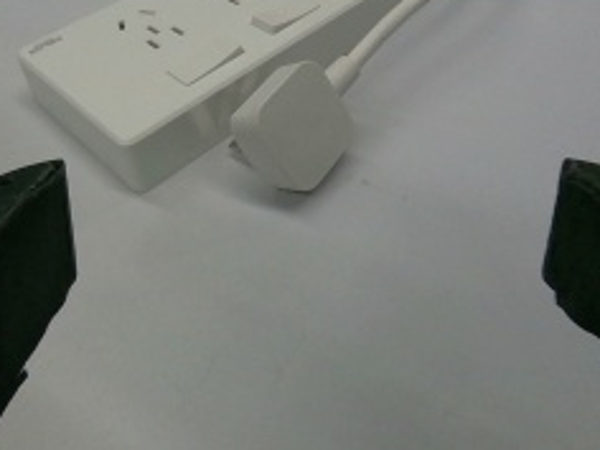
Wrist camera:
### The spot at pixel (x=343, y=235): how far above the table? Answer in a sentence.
The spot at pixel (x=343, y=235) is 0cm above the table.

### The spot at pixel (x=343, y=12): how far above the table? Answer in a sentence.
Relative to the table, the height of the spot at pixel (x=343, y=12) is 2cm.

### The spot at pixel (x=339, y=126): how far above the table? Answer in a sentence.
Measured up from the table, the spot at pixel (x=339, y=126) is at 2cm.

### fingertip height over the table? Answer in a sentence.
The tool tip's height over the table is 6cm.

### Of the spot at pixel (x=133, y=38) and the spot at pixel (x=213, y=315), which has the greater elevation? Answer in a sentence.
Of the spot at pixel (x=133, y=38) and the spot at pixel (x=213, y=315), the spot at pixel (x=133, y=38) is higher.

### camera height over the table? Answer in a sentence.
The lens's height over the table is 15cm.

